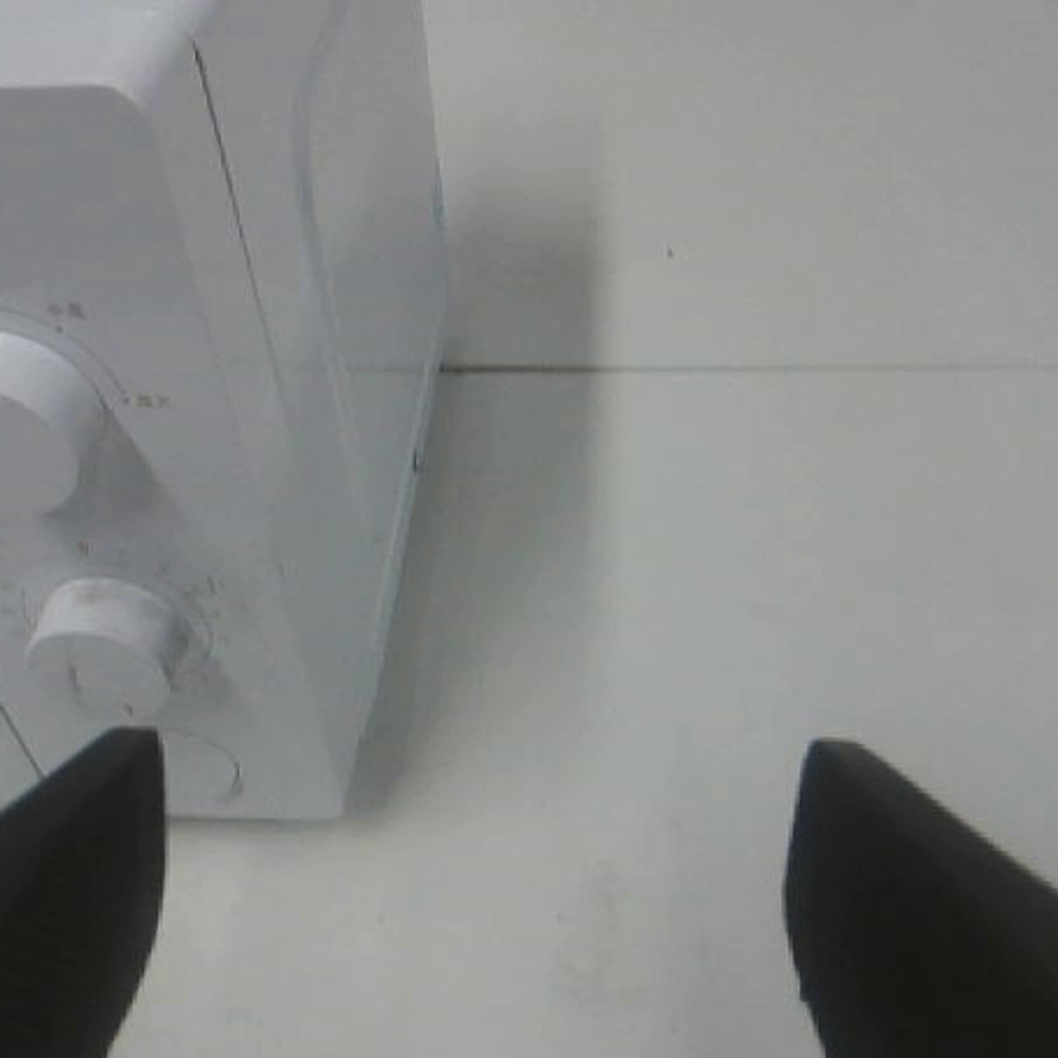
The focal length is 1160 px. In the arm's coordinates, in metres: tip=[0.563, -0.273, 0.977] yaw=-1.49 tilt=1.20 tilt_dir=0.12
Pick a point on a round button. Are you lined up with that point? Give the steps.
Round button: pixel (3, 419)
Going straight down, the gripper lands: below the image
Error right in the image ≈ -0.097 m
Error up in the image ≈ 0.118 m
Image right, in the arm's axes = (cos(yaw), sin(yaw)) = (cos(-1.49), sin(-1.49)) = (0.081, -0.997)
Image up, in the arm's axes = (-sin(yaw), cos(yaw)) = (0.997, 0.081)
Move = error right * image right + error up * image up = -0.097 * (0.081, -0.997) + 0.118 * (0.997, 0.081) = (0.110, 0.106) m
Goal = tip + move = (0.563, -0.273) + (0.110, 0.106) = (0.673, -0.167) m
Distance to move = sqrt(0.110^2 + 0.106^2) = 0.153 m
Lined up (within 0.02 m)? 0.153 >= 0.02, so no
